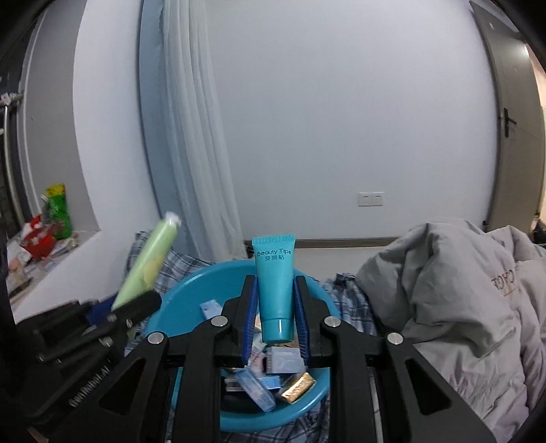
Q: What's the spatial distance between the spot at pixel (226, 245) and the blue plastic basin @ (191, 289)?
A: 53.5 cm
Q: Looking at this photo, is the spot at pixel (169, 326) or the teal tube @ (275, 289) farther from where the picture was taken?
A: the spot at pixel (169, 326)
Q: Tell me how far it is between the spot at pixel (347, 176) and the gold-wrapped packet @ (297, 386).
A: 118.0 cm
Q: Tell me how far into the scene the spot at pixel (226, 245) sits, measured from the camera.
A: 93.8 cm
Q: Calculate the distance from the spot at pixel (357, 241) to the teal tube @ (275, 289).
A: 139.6 cm
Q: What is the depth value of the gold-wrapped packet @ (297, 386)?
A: 23.1 cm
